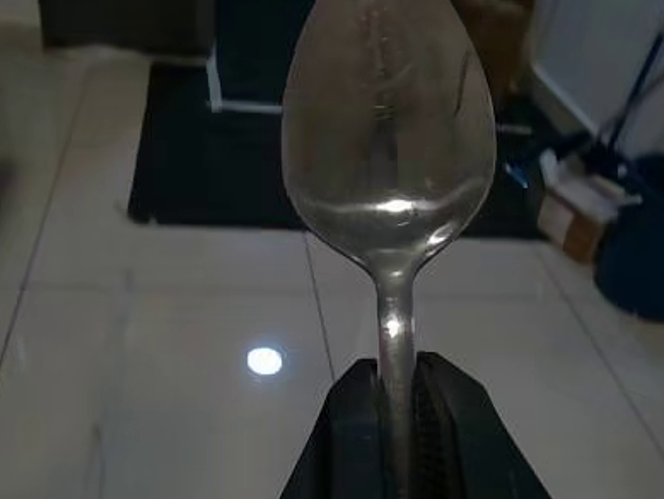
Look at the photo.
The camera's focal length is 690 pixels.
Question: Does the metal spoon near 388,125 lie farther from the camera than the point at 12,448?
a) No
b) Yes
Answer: a) No

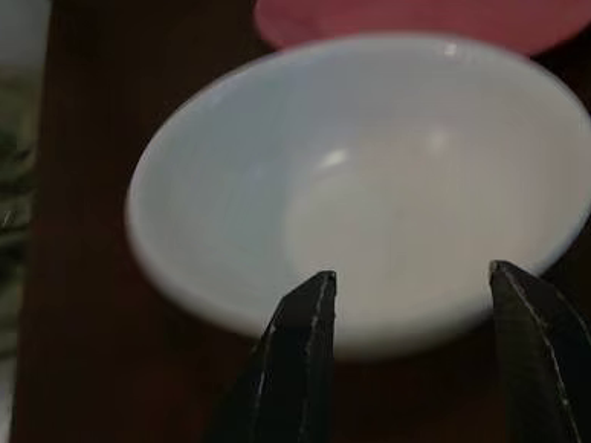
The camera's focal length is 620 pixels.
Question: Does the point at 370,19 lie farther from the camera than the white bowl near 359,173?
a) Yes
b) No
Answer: a) Yes

